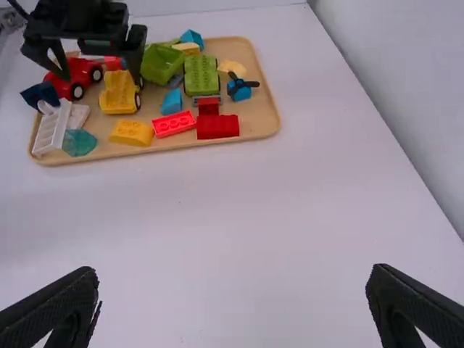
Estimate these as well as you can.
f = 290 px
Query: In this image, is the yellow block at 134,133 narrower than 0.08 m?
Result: Yes.
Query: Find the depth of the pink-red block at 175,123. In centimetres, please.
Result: ~44.3 cm.
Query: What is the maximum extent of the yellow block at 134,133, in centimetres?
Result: ~5.7 cm.
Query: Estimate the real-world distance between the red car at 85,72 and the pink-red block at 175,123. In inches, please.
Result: ~7.5 in.
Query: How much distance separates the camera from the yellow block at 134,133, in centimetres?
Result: ~41.4 cm.
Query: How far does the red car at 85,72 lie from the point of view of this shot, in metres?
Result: ~0.481 m.
